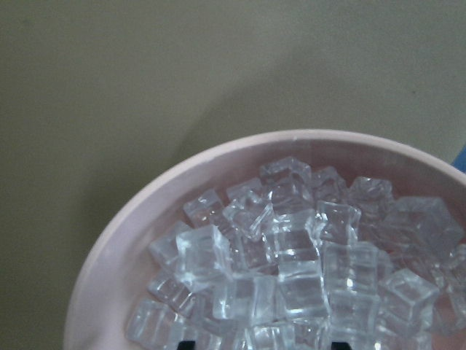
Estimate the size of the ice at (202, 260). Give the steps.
Physical size ~ 2.7 cm
Edges: (194, 230), (209, 285)
Size in pixels = sqrt((209 - 194)**2 + (285 - 230)**2) = 57 px
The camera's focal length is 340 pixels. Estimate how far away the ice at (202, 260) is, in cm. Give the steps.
Distance from the camera = focal length * physical size / size in pixels = 340 * 2.7 / 57 = 16.1 cm
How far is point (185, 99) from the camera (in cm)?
21.9
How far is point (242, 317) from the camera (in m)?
0.161
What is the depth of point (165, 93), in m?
0.220
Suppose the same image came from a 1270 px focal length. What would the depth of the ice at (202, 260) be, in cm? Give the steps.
Distance from the camera = focal length * physical size / size in pixels = 1270 * 2.7 / 57 = 60.2 cm
